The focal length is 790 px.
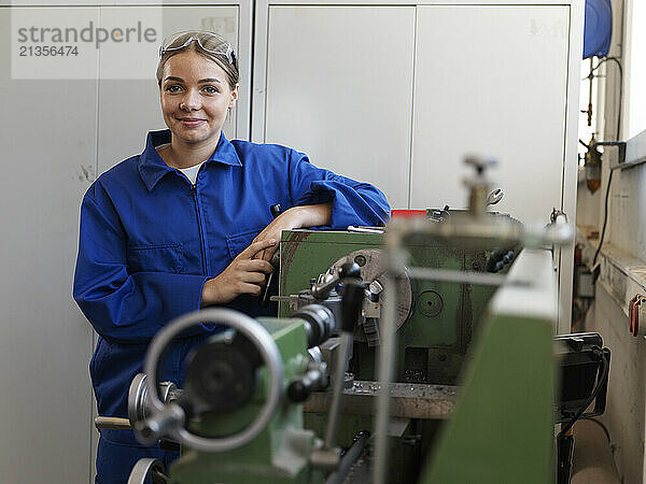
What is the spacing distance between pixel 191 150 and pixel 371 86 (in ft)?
2.19

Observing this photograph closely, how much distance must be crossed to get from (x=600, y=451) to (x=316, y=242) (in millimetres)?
1749

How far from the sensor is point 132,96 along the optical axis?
2426 millimetres

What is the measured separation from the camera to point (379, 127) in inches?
92.7

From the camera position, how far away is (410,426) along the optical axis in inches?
50.9

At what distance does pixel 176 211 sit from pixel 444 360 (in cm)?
76

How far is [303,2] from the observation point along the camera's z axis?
2.36 metres

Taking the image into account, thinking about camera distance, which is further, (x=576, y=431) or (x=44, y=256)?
(x=576, y=431)

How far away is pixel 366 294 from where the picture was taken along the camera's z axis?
1.35 meters

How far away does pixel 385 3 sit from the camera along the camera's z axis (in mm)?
2320

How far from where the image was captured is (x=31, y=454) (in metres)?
2.50

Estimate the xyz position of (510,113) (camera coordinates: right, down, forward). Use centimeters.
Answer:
(54, -37, 228)

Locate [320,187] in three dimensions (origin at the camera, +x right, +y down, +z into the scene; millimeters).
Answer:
(-6, -129, 1870)

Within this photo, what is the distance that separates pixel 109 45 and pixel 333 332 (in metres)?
1.58

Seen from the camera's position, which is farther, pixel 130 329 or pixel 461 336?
pixel 130 329

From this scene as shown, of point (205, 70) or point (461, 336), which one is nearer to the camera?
point (461, 336)

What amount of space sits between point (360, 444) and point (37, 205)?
5.28ft

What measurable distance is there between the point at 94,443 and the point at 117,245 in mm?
894

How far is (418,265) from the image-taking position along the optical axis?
59.3 inches

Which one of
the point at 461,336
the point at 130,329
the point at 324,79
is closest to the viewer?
the point at 461,336

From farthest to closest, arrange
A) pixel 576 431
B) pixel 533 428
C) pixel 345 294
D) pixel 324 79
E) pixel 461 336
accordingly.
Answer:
pixel 576 431, pixel 324 79, pixel 461 336, pixel 345 294, pixel 533 428

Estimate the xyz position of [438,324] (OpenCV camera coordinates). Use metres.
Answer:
(0.22, 0.16, 1.50)

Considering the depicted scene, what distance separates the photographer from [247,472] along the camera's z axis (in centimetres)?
91
